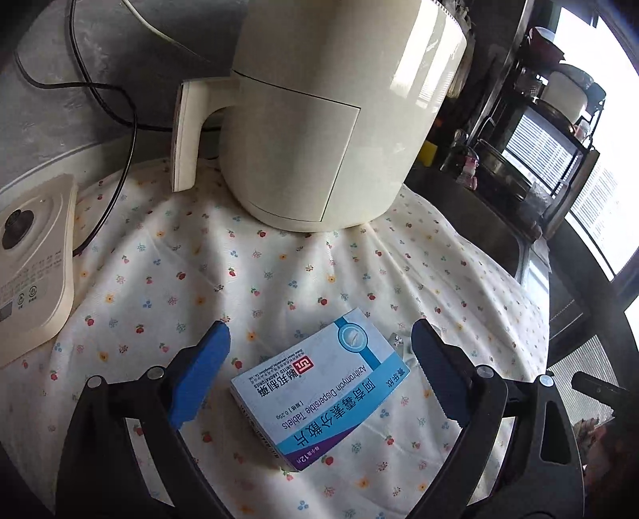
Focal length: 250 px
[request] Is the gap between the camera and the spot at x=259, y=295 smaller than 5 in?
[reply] no
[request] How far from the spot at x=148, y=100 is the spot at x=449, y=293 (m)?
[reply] 0.447 m
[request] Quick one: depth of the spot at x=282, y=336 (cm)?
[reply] 17.0 cm
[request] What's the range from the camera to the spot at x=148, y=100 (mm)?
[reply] 215 mm
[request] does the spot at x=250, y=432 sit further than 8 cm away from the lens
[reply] yes
